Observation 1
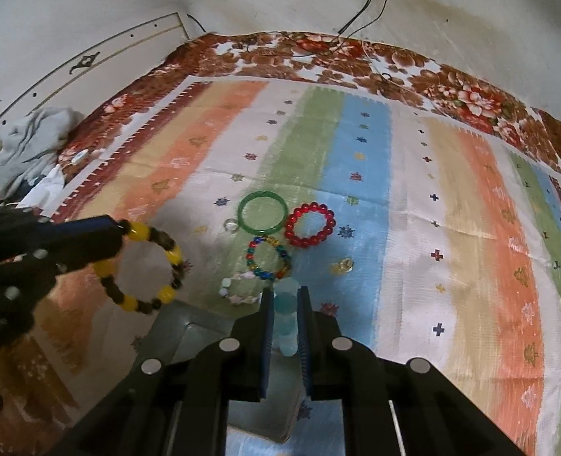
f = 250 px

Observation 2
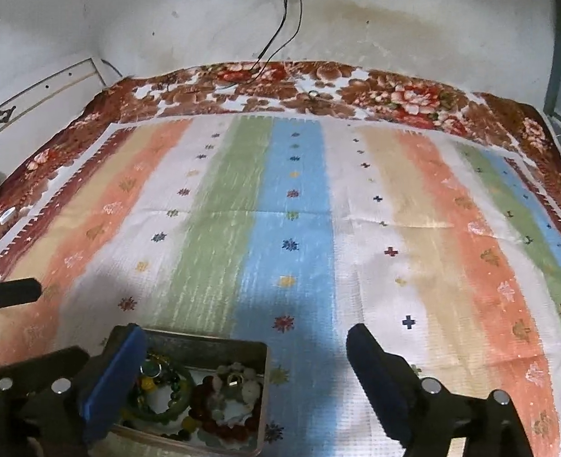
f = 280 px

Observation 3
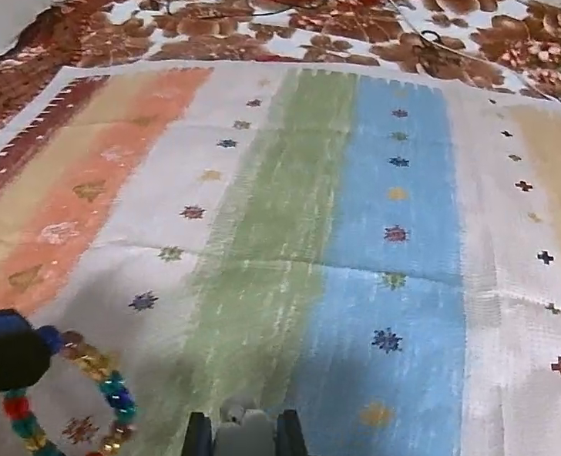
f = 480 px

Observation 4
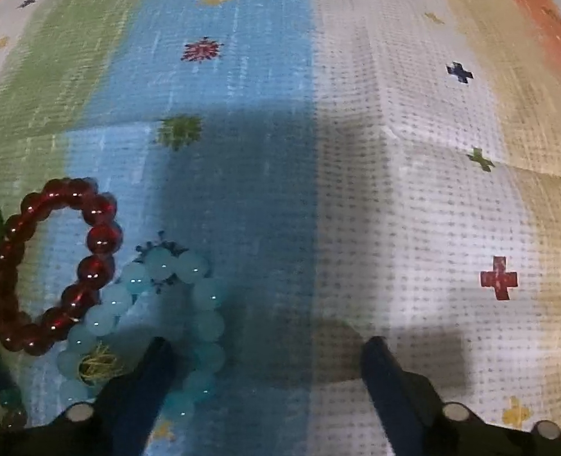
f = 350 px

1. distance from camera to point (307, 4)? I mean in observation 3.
about 90.8 centimeters
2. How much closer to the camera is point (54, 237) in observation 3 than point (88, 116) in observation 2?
40.9 centimeters
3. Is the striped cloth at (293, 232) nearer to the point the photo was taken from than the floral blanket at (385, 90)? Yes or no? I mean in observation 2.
yes
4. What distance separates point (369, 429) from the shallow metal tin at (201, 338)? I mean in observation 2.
about 17.2 centimeters
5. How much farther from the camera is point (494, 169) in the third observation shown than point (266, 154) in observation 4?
35.2 centimeters
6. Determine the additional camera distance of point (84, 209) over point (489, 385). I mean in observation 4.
about 2.2 centimeters
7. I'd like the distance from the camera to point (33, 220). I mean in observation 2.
about 42.4 centimeters
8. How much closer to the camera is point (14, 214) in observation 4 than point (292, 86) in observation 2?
75.7 centimeters
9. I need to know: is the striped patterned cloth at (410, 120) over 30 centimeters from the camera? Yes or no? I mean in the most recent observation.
no
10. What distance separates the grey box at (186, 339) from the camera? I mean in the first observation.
about 24.2 centimeters
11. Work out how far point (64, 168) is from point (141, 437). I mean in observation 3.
about 37.8 centimeters
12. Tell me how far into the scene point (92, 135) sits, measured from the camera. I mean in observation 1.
about 54.9 centimeters
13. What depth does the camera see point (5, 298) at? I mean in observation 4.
about 11.3 centimeters
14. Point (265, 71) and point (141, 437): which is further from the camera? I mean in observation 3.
point (265, 71)
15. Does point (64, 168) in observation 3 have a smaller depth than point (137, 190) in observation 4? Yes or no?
no
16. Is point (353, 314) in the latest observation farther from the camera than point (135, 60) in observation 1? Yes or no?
no
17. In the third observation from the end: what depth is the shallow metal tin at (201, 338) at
about 21.3 centimeters
